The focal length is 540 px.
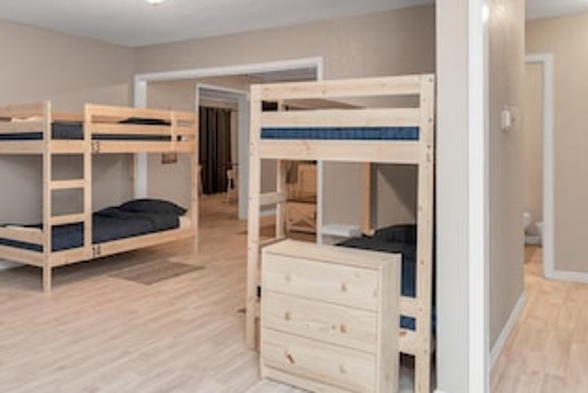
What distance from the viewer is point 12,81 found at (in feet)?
15.7

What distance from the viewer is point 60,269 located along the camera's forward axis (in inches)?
192

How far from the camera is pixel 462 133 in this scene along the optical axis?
97.7 inches

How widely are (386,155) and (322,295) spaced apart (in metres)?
0.75

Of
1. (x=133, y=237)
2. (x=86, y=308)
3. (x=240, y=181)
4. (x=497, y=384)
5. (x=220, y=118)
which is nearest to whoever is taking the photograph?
(x=497, y=384)

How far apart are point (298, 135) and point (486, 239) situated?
1061 mm

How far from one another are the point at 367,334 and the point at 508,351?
134cm

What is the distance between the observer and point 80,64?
5502 mm

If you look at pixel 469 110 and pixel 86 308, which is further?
pixel 86 308

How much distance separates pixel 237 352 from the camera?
126 inches

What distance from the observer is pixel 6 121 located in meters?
4.44

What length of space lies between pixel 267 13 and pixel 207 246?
274cm

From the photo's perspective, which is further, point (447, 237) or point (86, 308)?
point (86, 308)

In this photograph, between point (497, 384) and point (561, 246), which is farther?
point (561, 246)

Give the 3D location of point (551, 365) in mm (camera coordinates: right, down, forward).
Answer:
(1377, 905, 3305)

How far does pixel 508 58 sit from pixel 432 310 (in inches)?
69.8

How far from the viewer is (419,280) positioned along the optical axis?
2786 mm

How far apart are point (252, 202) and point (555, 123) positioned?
3.29 metres

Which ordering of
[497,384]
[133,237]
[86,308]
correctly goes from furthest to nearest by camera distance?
[133,237] → [86,308] → [497,384]

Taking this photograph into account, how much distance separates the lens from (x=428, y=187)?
2696 millimetres

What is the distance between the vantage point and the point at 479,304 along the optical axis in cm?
254

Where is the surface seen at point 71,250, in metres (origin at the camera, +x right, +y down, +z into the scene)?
(-1.89, 0.45, 4.40)

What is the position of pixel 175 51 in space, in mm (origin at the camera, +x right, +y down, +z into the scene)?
(-1378, -1682, 5962)
